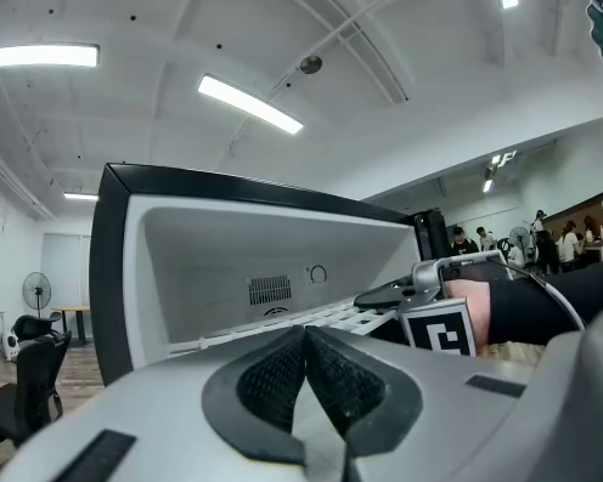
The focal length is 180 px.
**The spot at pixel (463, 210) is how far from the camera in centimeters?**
419 cm

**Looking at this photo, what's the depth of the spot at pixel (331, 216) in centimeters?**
18 cm

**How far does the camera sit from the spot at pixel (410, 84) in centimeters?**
190 cm

